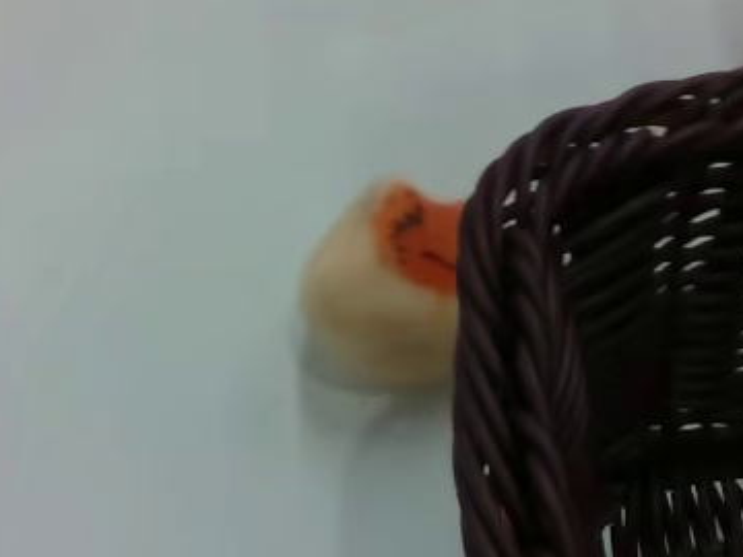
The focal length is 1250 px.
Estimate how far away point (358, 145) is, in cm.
44.8
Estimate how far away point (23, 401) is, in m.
0.421
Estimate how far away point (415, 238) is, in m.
0.359
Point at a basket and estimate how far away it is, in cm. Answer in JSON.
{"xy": [692, 452], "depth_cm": 34.1}
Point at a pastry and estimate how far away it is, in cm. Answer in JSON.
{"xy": [372, 298], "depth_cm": 36.4}
